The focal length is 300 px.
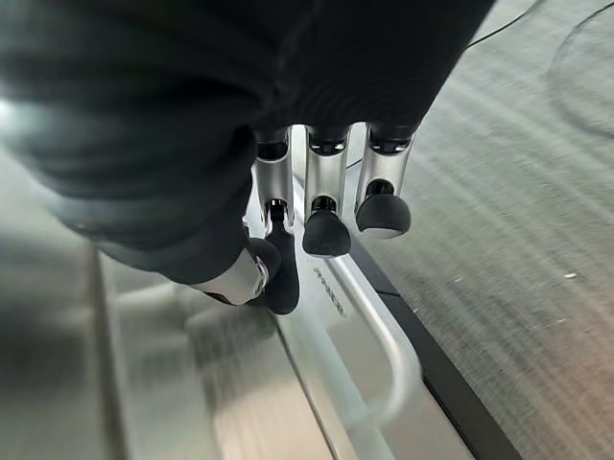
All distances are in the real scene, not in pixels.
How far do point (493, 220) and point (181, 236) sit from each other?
0.58 metres

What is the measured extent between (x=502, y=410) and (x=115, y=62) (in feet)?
2.01

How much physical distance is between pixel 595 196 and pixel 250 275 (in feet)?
1.90

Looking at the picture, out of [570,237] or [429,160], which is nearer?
[570,237]

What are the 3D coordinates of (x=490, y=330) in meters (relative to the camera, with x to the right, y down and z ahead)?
(0.320, 0.134, 0.488)

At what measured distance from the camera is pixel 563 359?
0.43 meters

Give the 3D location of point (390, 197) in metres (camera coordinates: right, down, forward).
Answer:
(0.044, -0.022, 0.135)

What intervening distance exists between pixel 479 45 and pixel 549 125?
215 mm

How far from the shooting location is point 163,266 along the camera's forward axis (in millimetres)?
75

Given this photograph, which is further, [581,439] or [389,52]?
[581,439]

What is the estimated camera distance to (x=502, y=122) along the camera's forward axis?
52.8 centimetres

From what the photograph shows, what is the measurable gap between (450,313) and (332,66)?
1.817 feet

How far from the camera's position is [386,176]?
0.13 m

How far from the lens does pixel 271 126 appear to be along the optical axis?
8.6 centimetres

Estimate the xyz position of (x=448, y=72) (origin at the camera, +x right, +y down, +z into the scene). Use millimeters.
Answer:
(38, -43, 73)

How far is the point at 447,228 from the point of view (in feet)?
1.81

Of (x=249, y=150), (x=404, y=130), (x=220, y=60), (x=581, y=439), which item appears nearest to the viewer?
(x=220, y=60)

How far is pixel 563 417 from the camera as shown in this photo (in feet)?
1.38

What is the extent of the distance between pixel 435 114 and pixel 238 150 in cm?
65.9

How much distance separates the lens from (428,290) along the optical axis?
1.813ft

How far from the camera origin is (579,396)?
1.361 ft

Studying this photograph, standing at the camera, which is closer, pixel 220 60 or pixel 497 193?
pixel 220 60

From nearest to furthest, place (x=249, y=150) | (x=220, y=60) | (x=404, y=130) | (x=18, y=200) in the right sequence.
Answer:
(x=220, y=60)
(x=249, y=150)
(x=404, y=130)
(x=18, y=200)
